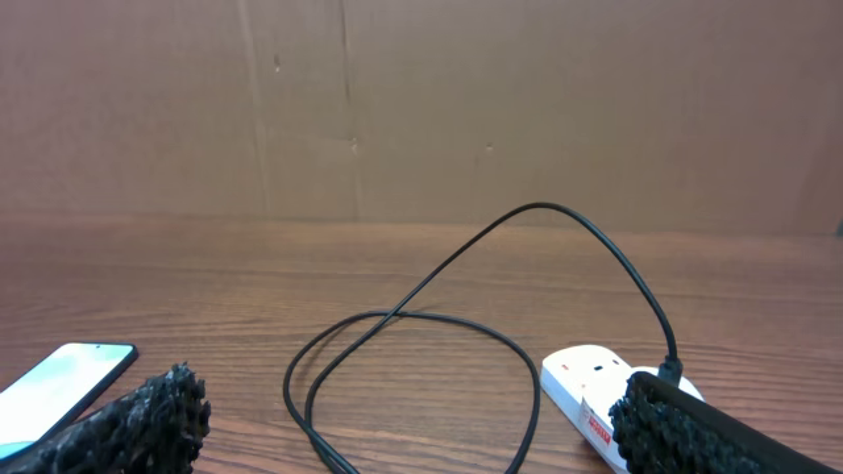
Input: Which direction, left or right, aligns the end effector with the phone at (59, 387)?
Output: left
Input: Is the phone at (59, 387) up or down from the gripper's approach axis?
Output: down
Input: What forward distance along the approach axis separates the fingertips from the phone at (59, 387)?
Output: 18.4 cm
